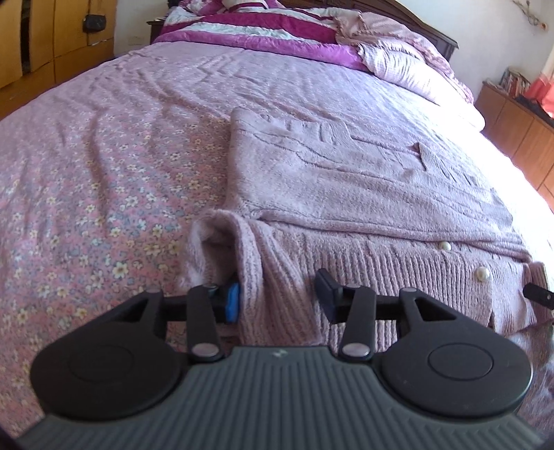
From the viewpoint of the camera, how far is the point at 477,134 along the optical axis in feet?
2.960

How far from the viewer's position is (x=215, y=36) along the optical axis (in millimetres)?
956

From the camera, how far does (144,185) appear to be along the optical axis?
0.654 ft

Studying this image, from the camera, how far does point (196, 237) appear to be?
146 millimetres

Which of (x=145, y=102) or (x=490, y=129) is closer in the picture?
(x=145, y=102)

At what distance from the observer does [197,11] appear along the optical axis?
130.2cm

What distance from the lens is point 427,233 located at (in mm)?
219

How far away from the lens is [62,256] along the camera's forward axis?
13.1cm

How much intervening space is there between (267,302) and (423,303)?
8.0 centimetres

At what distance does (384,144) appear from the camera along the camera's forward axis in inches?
14.39

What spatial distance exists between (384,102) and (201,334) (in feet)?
2.529

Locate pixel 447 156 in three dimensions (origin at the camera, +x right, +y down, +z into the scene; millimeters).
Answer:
(347, -120, 449)

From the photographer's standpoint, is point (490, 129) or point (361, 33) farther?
point (490, 129)

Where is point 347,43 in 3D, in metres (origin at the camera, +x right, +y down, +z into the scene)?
(0.341, -0.880, 1.085)

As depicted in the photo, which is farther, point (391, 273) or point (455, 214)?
point (455, 214)

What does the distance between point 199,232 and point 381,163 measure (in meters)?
0.221

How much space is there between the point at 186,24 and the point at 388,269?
5.947 feet

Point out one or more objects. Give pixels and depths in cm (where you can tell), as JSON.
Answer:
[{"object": "low cabinet", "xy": [512, 121]}, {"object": "pink knitted cardigan", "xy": [346, 180], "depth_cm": 23.9}, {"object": "floral bedsheet", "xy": [87, 208], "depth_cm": 16.4}, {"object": "purple quilt", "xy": [263, 35]}]
